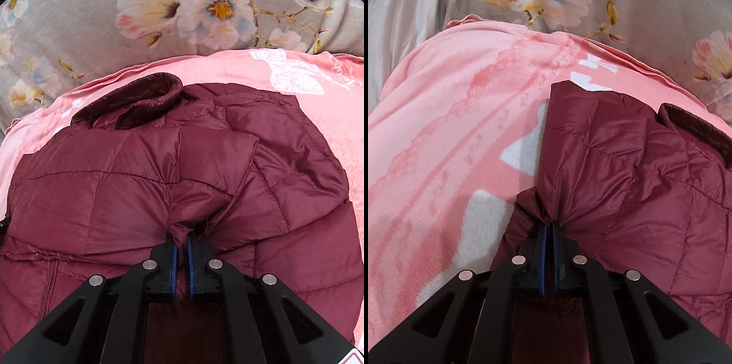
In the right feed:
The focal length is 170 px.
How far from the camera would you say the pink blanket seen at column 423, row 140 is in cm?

17.0 centimeters

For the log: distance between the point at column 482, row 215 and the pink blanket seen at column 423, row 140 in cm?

13.8 centimeters

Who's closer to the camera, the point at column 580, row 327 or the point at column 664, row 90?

The point at column 580, row 327

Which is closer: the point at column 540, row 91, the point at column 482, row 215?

The point at column 482, row 215

